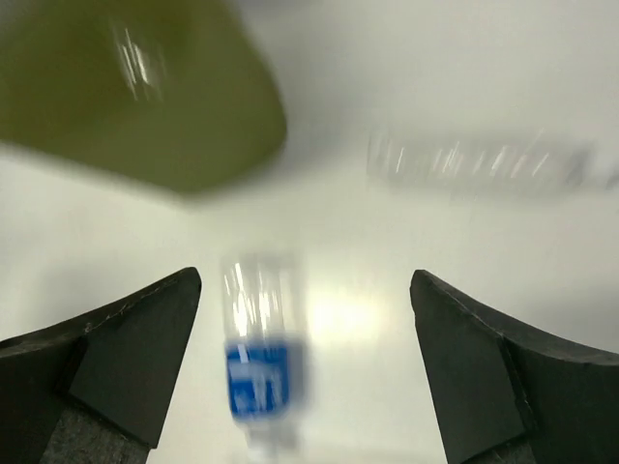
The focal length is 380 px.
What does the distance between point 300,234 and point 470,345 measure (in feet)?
1.153

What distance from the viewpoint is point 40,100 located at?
0.836 ft

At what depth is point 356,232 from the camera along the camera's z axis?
41.3 centimetres

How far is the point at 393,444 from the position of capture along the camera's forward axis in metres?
0.361

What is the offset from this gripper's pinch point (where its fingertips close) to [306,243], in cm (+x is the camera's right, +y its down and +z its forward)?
(-0.8, -0.3, 28.2)

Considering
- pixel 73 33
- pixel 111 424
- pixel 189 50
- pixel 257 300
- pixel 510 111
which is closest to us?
pixel 111 424

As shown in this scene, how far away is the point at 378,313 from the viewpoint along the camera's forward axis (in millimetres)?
389

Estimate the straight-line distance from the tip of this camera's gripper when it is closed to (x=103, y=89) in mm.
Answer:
222

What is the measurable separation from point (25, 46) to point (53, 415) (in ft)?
0.780

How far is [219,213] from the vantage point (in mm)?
482

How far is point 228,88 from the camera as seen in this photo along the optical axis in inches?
13.52

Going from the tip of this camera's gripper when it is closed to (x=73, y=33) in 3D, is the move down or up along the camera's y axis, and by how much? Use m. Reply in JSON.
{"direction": "up", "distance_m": 0.137}

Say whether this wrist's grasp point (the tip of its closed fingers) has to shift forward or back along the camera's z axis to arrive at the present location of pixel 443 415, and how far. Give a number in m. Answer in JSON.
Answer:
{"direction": "back", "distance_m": 0.040}

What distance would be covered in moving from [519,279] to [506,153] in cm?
12.5

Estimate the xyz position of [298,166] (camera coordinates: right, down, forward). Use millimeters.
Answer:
(-24, -74, 454)

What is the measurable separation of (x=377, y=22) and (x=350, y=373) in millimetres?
403

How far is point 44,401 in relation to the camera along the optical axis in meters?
0.067

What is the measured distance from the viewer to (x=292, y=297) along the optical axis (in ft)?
1.395

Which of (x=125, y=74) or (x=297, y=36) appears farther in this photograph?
(x=297, y=36)

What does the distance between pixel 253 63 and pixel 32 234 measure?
1.572ft

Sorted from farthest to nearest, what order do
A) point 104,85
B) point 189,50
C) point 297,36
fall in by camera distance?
point 297,36, point 189,50, point 104,85

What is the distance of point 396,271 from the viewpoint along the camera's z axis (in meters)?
0.391

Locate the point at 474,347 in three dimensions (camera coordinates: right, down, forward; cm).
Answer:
(3.6, 2.8, 8.8)

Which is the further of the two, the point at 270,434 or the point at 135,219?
the point at 135,219

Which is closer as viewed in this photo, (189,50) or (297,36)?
(189,50)

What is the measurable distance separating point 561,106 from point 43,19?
0.418 metres

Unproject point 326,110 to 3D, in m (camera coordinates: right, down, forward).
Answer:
(0.010, -0.142, 0.454)
